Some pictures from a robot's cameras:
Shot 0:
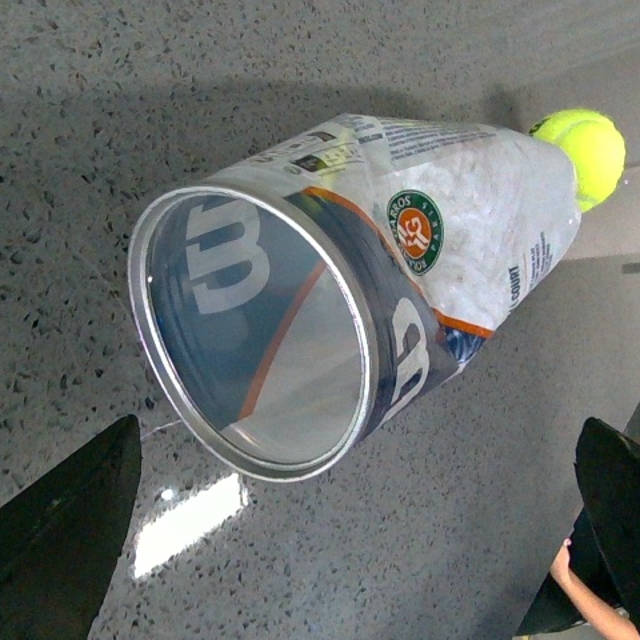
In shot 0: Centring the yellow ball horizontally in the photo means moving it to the left.
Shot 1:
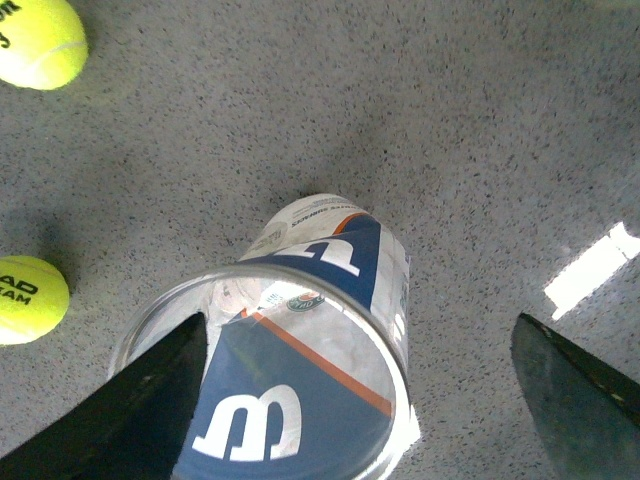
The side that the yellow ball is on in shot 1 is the left.
